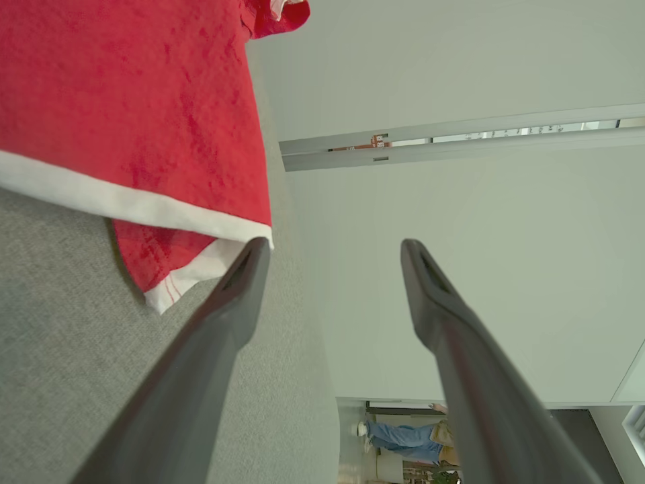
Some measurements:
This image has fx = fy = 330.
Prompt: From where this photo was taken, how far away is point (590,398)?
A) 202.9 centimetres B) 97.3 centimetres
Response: B

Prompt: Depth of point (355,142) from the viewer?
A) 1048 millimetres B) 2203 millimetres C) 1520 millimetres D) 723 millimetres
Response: D

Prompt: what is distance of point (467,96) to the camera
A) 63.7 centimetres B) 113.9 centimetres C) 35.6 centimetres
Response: A

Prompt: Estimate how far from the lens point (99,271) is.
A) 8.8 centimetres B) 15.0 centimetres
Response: B

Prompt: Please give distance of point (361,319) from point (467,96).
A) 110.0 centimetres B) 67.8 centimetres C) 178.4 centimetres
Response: B

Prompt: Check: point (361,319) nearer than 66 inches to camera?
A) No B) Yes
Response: B

